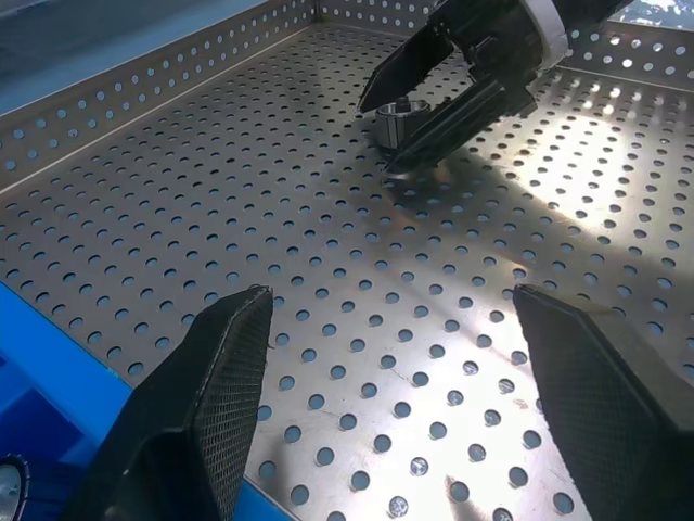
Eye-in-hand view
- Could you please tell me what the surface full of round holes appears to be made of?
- Shiny metal, possibly steel
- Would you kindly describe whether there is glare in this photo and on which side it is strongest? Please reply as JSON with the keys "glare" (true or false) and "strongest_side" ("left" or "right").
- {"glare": true, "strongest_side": "right"}
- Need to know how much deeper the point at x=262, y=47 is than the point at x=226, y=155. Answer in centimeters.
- Around 12.2 cm
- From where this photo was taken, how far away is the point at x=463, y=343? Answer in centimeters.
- Around 18.4 cm
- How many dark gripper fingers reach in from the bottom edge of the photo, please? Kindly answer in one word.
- Two
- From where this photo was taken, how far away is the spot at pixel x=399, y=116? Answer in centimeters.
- Around 27.0 cm
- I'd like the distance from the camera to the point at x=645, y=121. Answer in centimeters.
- Around 30.3 cm
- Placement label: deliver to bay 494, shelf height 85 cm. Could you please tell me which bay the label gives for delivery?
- Bay 494
